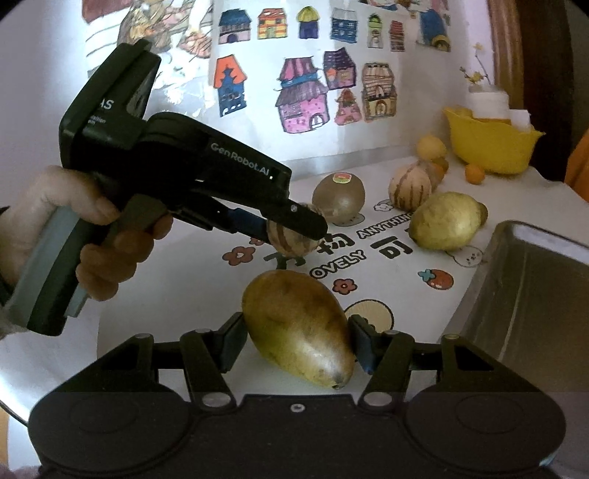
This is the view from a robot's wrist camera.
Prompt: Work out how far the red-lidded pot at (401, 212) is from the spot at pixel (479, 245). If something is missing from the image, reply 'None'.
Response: None

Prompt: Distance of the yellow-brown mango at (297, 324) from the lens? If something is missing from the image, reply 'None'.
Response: Around 0.117 m.

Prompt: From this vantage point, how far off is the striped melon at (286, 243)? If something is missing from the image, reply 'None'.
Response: Around 0.212 m.

